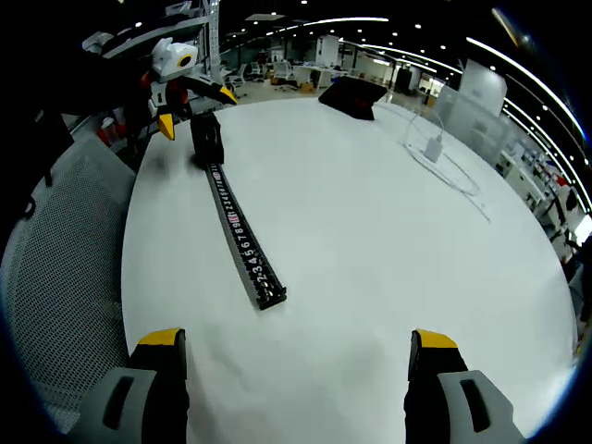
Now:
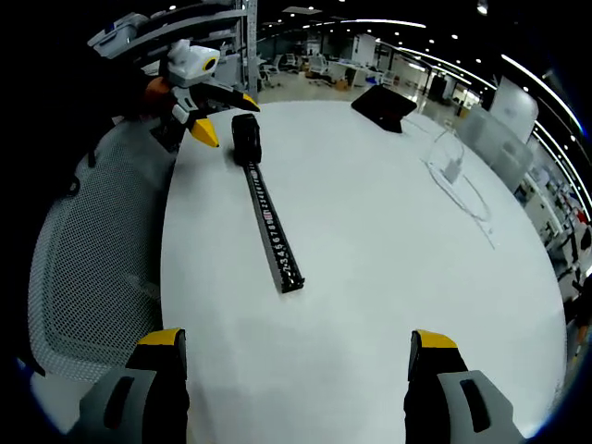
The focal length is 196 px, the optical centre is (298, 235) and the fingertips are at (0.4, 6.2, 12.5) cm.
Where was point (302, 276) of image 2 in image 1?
[282, 285]
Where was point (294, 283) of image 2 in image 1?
[273, 296]
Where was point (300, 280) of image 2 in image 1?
[280, 291]
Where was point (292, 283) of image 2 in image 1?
[271, 296]
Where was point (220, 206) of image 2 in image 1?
[181, 214]
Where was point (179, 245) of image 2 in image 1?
[140, 262]
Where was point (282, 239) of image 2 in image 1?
[253, 243]
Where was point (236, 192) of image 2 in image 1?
[198, 198]
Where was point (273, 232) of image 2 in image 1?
[241, 236]
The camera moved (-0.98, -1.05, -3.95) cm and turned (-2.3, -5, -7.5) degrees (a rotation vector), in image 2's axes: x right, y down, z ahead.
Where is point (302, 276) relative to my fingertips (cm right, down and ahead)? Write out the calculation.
In image 1: (282, 285)
Lens distortion: small
With the camera's turn undone = (282, 285) rotated by (2.3, 5, 7.5) degrees = (293, 275)
Parallax in x = 293 - 302 = -9 px, too small to triangulate
Depth ~ 21.2 cm
Right of the camera = (x - centre x) * depth / focal length = (302 - 298) * 21.2 / 196 = 0.4 cm
Down from the camera = (y - centre y) * depth / focal length = (276 - 235) * 21.2 / 196 = 4.4 cm
From the fingertips = (right, down, depth) - fingertips = (0.4, 4.4, 21.2) - (0.4, 6.2, 12.5) = (0.0, -1.8, 8.7) cm
Between the fingers? no
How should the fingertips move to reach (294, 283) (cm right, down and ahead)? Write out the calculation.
In image 1: (273, 296)
Lens distortion: too large to triangulate
Depth ~ 19.6 cm
Right of the camera = (x - centre x) * depth / focal length = (294 - 298) * 19.6 / 196 = -0.4 cm
Down from the camera = (y - centre y) * depth / focal length = (283 - 235) * 19.6 / 196 = 4.8 cm
From the fingertips = (right, down, depth) - fingertips = (-0.4, 4.8, 19.6) - (0.4, 6.2, 12.5) = (-0.8, -1.4, 7.1) cm
Between the fingers? no
